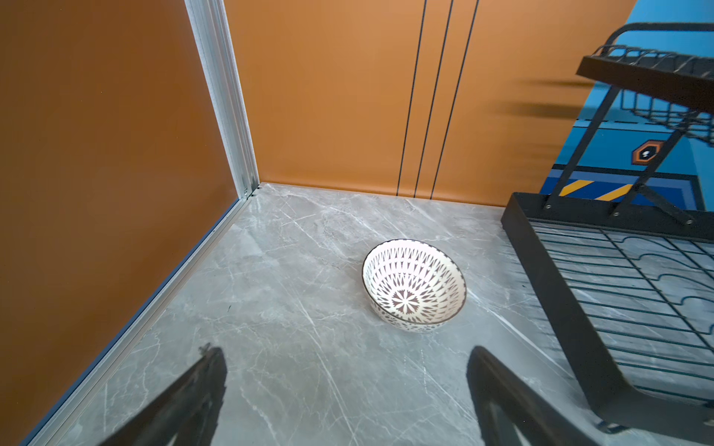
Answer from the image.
width of the white bowl in inches?
4
At what distance from the camera does the dish rack appear in inches?
14
